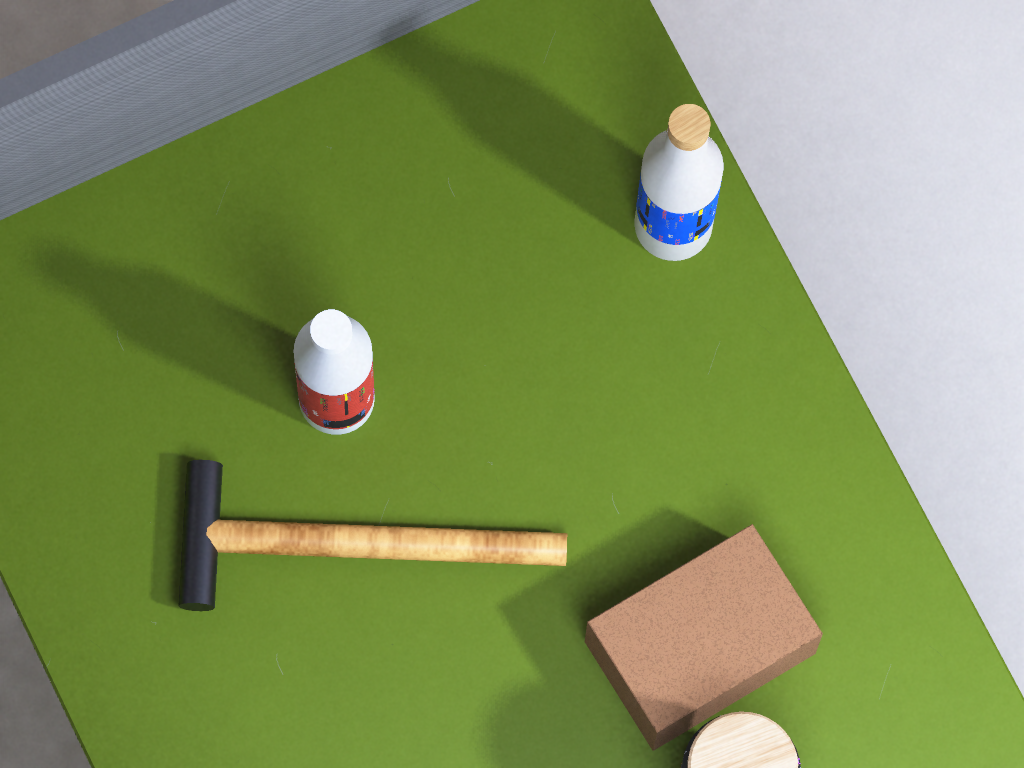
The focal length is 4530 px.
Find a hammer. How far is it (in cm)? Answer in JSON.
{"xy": [331, 540], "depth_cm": 337.3}
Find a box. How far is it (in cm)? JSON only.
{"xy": [702, 637], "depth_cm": 331.2}
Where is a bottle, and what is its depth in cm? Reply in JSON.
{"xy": [679, 187], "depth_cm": 331.6}
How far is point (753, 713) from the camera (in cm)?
321.6
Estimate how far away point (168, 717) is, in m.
3.359
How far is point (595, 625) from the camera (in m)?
3.313
